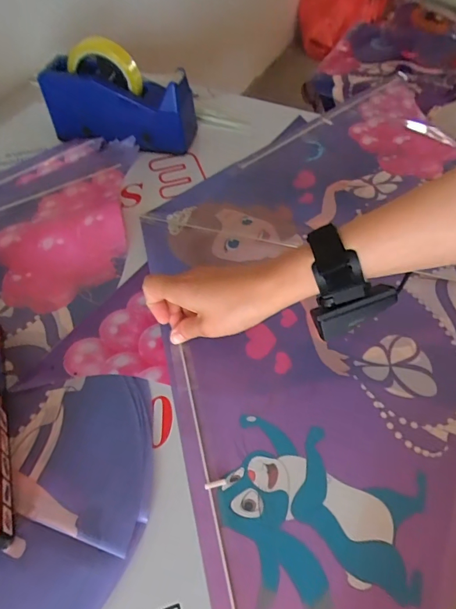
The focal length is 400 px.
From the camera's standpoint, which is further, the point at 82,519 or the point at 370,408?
the point at 370,408

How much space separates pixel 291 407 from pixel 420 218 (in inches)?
7.51

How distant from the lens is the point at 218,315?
0.339 m

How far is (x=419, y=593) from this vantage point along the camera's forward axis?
0.282 metres

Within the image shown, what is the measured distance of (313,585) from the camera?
0.288 metres

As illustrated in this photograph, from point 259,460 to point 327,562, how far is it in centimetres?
8.6

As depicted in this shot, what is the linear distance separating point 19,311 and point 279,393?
0.289 meters

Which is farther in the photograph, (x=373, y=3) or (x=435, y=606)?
(x=373, y=3)

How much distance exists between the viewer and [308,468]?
13.19 inches

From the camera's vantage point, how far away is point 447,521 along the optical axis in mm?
309

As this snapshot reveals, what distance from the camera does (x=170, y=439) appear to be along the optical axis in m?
0.350

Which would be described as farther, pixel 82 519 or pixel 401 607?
pixel 82 519

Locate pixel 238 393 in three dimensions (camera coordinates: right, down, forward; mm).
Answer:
(9, 82, 374)

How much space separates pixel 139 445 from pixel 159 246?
0.235 meters

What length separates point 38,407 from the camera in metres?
0.370

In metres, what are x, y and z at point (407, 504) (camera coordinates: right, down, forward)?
(0.140, 0.156, 0.316)

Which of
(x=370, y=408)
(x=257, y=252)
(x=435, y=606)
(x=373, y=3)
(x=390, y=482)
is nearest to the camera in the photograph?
(x=435, y=606)

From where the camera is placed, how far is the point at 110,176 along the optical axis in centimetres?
57.2

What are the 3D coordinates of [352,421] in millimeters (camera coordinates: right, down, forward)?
(110, 103, 357)

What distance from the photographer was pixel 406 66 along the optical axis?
826mm

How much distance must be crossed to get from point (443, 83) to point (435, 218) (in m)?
0.677

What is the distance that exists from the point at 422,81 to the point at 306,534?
84.4 centimetres

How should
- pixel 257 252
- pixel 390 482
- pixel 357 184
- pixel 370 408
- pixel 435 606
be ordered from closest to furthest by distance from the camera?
pixel 435 606, pixel 390 482, pixel 370 408, pixel 257 252, pixel 357 184
